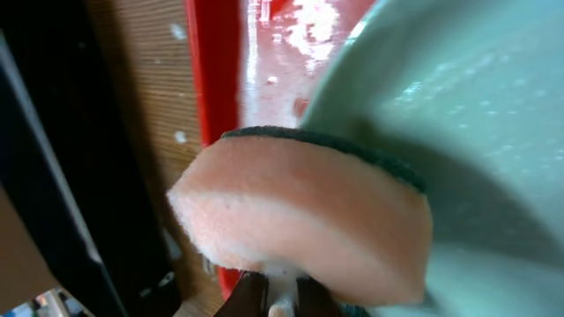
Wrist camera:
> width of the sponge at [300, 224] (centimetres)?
3.9 cm
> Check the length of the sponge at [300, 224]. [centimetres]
7.3 cm
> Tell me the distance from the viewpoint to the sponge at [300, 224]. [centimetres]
7.2 cm
